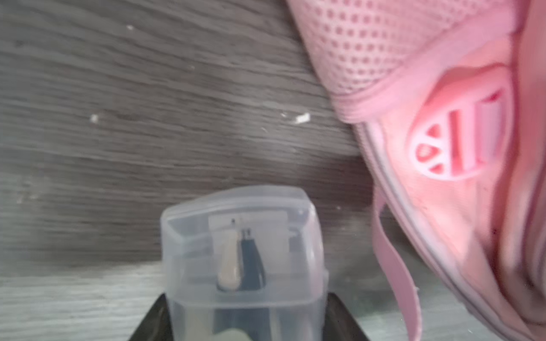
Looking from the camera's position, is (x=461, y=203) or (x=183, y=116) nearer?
(x=183, y=116)

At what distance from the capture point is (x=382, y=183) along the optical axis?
115 millimetres

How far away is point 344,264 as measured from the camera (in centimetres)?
15.4

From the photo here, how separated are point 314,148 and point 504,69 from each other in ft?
0.207

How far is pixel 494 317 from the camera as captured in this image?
14.7 centimetres

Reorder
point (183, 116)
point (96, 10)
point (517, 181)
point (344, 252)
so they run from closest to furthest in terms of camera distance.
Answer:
point (96, 10)
point (183, 116)
point (517, 181)
point (344, 252)

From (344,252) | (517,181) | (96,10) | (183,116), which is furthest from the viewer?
(344,252)

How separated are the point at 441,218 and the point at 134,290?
121 millimetres

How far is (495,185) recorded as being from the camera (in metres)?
0.120

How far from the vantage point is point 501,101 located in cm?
9.8

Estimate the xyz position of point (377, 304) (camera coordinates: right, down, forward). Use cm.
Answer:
(5.9, 7.2, 17.8)

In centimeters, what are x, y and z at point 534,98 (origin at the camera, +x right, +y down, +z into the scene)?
(7.9, -2.1, 9.6)

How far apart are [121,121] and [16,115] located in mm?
27

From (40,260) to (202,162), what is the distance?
0.201 feet

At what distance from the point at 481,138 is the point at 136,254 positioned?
0.418 ft

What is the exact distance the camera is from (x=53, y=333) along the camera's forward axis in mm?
101

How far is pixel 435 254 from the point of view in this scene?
0.130 m

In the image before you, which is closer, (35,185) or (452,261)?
(35,185)

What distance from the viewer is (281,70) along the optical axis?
0.331 ft

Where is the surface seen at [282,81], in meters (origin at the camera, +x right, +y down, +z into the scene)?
(0.003, -0.030, 0.103)

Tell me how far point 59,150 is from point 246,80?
62 millimetres

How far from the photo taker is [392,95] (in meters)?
0.088

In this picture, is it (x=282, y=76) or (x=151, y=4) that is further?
(x=282, y=76)
